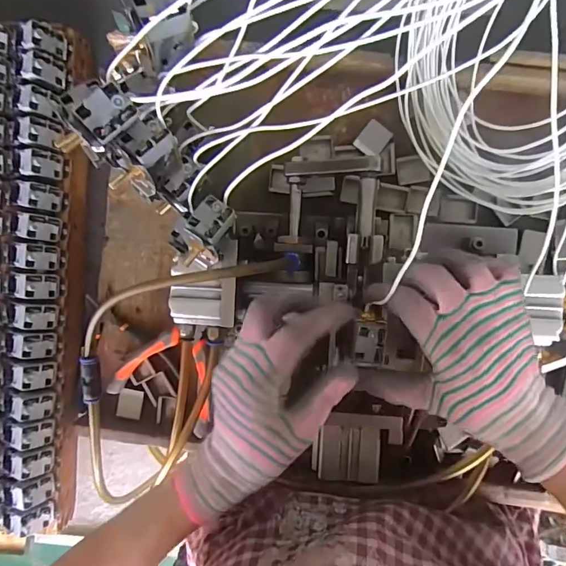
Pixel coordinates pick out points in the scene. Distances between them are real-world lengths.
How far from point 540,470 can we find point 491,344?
0.091 metres

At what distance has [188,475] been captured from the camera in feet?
1.053

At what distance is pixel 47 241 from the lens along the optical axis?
428 millimetres

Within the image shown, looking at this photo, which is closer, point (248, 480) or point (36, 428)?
point (248, 480)

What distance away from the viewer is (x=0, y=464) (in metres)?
0.436

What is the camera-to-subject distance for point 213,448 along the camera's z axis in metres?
0.320

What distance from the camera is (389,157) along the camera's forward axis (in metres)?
0.423

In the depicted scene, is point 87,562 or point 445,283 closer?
point 445,283

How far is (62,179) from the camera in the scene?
433 mm

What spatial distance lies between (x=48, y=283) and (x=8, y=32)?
0.782ft

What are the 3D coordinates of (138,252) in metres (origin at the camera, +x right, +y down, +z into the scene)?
(-0.151, -0.032, 0.467)

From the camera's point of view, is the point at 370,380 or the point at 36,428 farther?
the point at 36,428

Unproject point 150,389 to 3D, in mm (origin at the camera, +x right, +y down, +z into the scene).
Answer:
(-136, 110, 461)

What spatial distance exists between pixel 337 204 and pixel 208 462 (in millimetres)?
257

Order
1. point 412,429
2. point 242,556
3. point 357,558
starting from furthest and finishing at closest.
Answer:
point 412,429, point 242,556, point 357,558

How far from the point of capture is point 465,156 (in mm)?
377

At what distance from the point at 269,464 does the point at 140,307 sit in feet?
0.776

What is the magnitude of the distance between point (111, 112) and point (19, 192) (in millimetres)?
216

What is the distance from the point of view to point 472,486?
0.363 meters

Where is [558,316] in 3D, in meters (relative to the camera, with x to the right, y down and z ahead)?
(0.217, 0.026, 0.340)

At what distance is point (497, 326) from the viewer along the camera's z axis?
28.3 cm

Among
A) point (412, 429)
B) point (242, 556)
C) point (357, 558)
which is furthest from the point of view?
point (412, 429)

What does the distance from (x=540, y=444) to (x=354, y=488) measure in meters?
0.165
